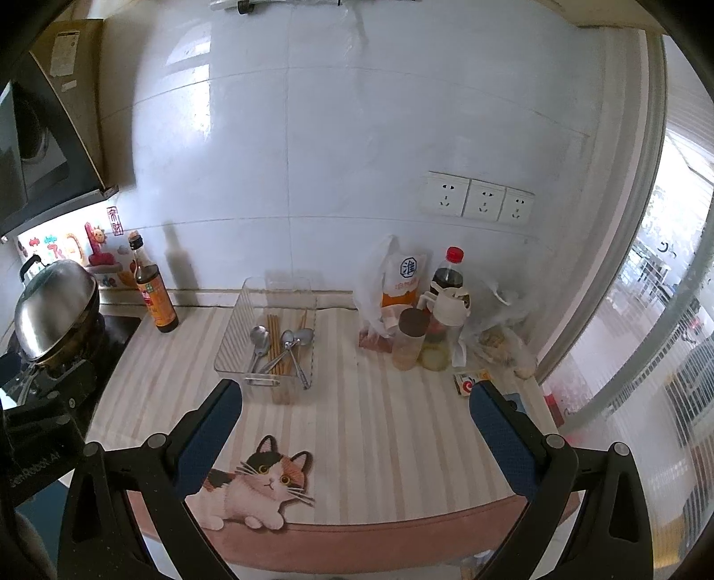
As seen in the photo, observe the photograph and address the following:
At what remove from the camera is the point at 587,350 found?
17.51 inches

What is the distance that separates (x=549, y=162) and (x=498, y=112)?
0.163 meters

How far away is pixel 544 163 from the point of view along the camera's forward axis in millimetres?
419

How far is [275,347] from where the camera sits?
521 mm

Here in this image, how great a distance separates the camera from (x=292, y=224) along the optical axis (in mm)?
502

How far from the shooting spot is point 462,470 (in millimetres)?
358

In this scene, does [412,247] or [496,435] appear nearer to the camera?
[496,435]

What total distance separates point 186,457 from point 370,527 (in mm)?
357

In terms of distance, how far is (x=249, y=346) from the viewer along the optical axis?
1.704 ft

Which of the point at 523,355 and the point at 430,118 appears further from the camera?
the point at 523,355

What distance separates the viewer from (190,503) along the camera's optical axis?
270 millimetres

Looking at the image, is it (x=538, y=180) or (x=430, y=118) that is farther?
(x=538, y=180)

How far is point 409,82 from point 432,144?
120 millimetres

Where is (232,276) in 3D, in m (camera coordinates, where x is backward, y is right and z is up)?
(-0.566, -0.278, 0.056)

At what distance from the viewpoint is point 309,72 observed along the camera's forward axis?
0.320m

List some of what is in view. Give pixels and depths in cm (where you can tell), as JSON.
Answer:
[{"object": "bench", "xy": [379, 424], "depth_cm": 42.2}, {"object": "clear tray", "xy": [232, 339]}]

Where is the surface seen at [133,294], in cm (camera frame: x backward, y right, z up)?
(-55.6, -59.6, 2.0)

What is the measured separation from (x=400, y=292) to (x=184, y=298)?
1.654ft
